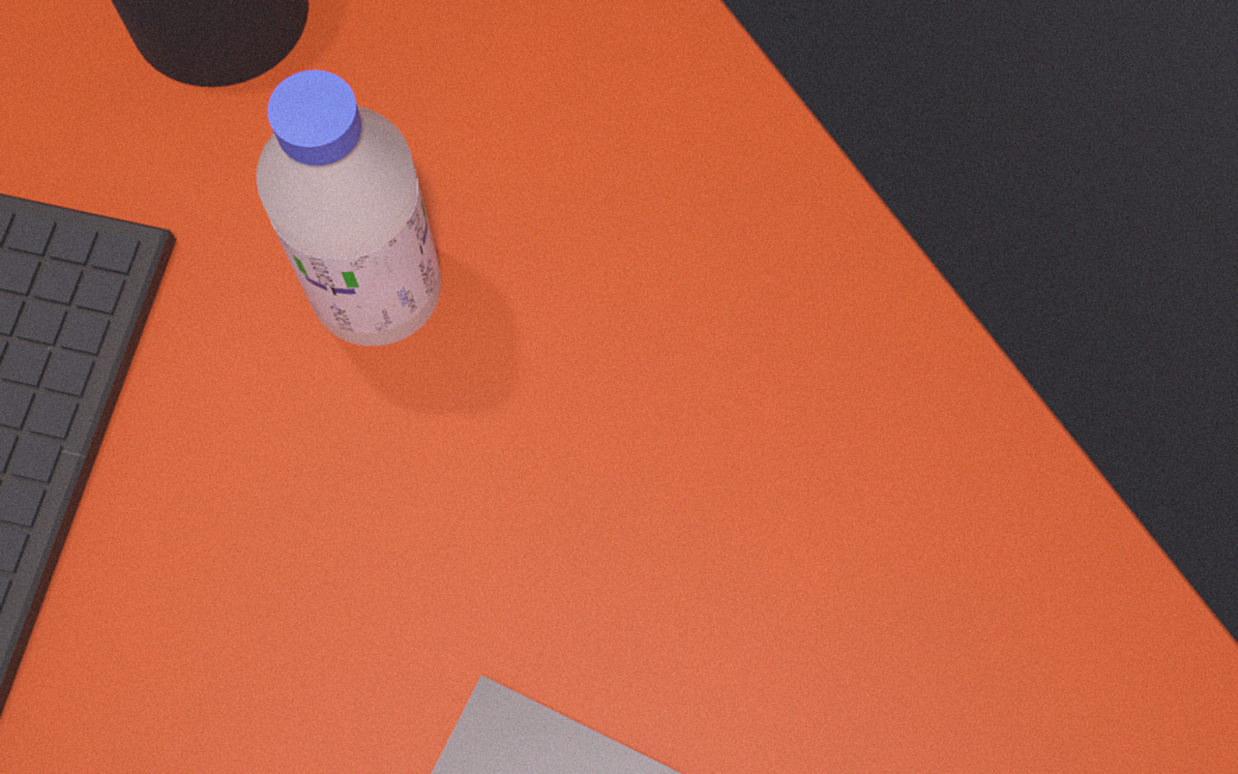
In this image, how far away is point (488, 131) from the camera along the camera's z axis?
25.72 inches

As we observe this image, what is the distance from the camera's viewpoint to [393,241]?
53.8cm

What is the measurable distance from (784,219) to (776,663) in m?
0.198

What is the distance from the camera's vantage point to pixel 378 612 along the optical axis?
0.577 meters

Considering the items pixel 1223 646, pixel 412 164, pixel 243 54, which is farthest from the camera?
pixel 243 54

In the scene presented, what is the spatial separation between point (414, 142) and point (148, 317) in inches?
5.56

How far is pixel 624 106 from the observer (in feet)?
2.160

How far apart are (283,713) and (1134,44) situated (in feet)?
1.984

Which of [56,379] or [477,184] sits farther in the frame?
[477,184]

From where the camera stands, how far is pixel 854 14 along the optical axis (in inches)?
43.29

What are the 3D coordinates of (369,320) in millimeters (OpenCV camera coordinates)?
(-103, -27, 590)

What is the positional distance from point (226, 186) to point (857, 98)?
0.663 metres

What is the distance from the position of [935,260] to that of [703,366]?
64.2 centimetres

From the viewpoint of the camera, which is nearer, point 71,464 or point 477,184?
point 71,464

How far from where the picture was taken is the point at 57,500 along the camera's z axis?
57.7 cm

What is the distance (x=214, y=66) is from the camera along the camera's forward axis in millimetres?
643

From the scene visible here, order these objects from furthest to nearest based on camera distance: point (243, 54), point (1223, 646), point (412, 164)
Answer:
point (243, 54) → point (1223, 646) → point (412, 164)

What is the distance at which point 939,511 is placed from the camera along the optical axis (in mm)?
595

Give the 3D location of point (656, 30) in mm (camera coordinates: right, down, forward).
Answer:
(18, -168, 673)

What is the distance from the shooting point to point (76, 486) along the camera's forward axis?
0.583m

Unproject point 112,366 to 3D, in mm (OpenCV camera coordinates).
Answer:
(-212, -9, 597)

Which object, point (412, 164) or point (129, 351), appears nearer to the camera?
point (412, 164)

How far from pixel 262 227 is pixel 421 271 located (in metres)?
0.098
